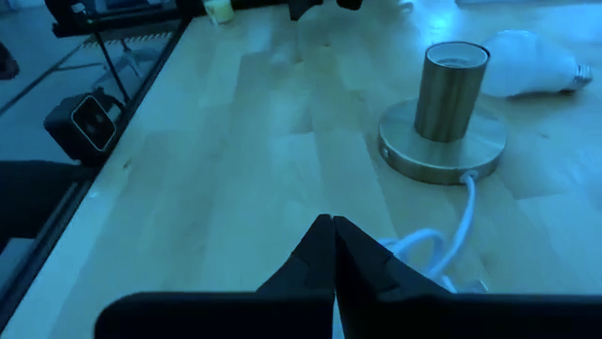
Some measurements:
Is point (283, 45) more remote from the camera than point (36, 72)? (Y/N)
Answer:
N
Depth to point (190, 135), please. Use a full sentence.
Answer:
In this image, the depth of point (190, 135) is roughly 30.8 cm.
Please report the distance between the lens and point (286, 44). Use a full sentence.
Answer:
Along the camera's viewing axis, point (286, 44) is 45.0 cm out.
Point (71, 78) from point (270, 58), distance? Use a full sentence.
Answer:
distance from point (71, 78) to point (270, 58) is roughly 251.5 cm
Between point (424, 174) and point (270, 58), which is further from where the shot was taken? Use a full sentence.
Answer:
Comparing point (270, 58) with point (424, 174), the object at greater depth is point (270, 58).
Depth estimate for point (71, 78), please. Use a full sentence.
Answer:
From the viewpoint of this photo, point (71, 78) is 223.3 cm away.
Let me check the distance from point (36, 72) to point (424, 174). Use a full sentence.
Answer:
The segment joining point (36, 72) and point (424, 174) has a length of 307.2 cm.
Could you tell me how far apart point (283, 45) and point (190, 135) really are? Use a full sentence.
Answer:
Point (190, 135) lies at a distance from point (283, 45) of about 22.0 cm.
